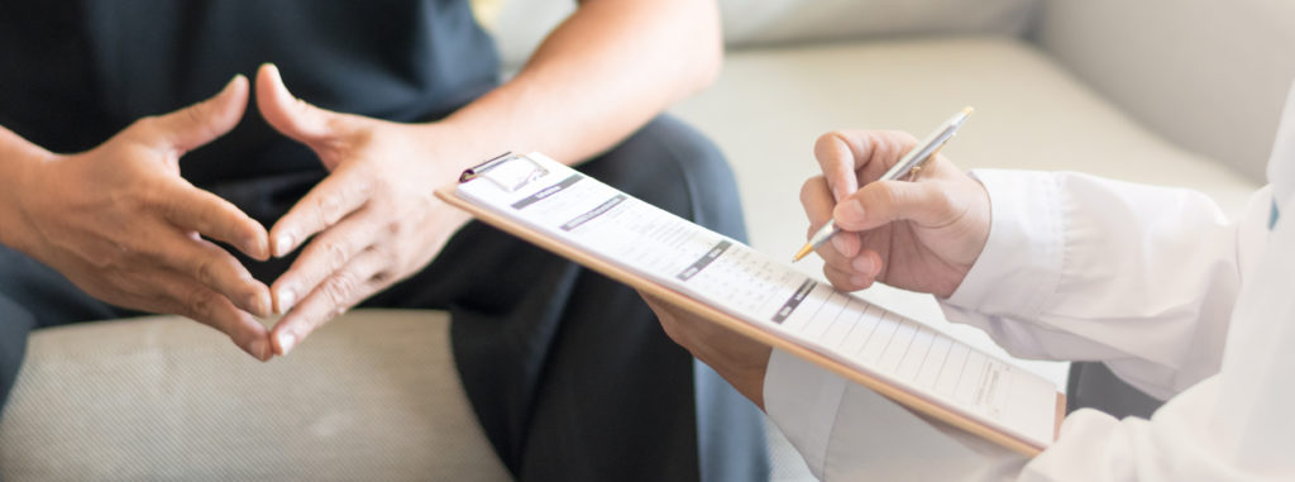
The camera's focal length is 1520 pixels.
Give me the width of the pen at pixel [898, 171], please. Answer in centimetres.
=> 0.8 centimetres
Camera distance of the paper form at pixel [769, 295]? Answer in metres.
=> 0.715 metres
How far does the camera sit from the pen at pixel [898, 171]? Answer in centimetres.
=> 78.5 centimetres
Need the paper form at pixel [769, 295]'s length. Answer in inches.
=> 11.5 inches
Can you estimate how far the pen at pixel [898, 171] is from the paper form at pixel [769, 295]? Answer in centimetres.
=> 11.7 centimetres
